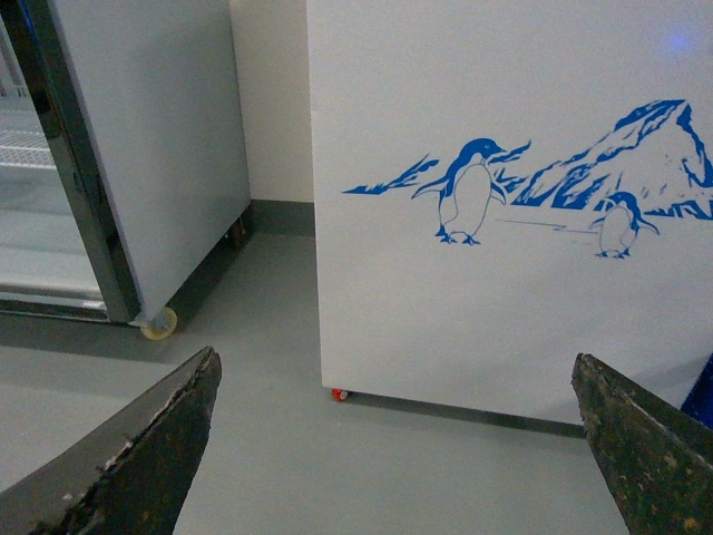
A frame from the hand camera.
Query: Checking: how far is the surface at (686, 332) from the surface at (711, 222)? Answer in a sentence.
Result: My estimate is 14.0 centimeters.
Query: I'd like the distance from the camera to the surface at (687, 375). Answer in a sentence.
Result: It's roughly 53.3 centimeters from the lens.
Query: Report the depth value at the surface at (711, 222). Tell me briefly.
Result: Estimated at 43.3 centimeters.
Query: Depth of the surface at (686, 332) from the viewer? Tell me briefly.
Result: Maybe 50.3 centimeters.
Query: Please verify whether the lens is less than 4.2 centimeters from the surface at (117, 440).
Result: no
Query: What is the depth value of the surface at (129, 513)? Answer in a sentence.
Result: The surface at (129, 513) sits about 6.9 centimeters away.
